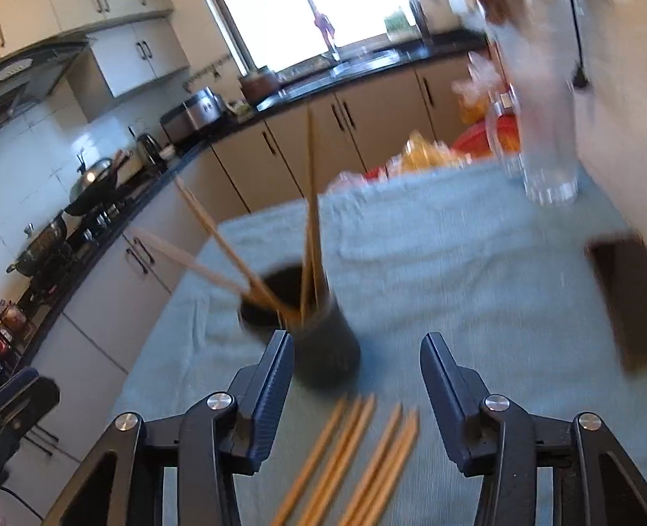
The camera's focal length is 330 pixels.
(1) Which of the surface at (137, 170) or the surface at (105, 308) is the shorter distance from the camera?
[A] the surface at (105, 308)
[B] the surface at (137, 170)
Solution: [A]
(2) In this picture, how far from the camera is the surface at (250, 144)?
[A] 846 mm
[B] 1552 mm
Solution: [B]
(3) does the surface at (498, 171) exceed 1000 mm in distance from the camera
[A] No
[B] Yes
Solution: [A]
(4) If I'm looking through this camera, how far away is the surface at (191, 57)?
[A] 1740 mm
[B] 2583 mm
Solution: [A]
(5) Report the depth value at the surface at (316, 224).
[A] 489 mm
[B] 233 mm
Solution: [B]
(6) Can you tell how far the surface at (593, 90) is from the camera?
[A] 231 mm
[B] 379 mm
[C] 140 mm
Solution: [B]
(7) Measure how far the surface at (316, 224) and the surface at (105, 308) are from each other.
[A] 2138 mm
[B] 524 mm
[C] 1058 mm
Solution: [C]
